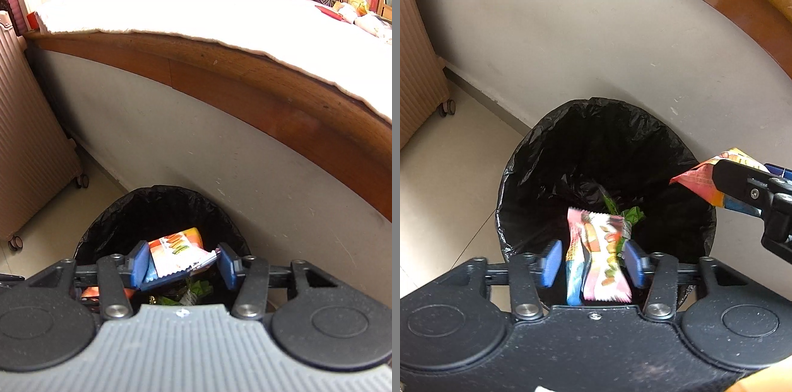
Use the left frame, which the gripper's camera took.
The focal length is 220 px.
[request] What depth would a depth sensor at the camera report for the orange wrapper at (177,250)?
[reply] 13.8 cm
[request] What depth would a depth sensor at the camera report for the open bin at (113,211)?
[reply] 35.3 cm
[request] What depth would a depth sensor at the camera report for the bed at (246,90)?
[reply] 15.0 cm
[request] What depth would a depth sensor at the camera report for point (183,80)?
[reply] 19.0 cm
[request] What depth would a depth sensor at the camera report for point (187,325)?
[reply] 5.2 cm
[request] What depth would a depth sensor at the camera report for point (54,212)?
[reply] 79.6 cm
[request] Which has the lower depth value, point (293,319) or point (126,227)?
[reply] point (293,319)
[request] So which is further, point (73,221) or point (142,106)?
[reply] point (73,221)
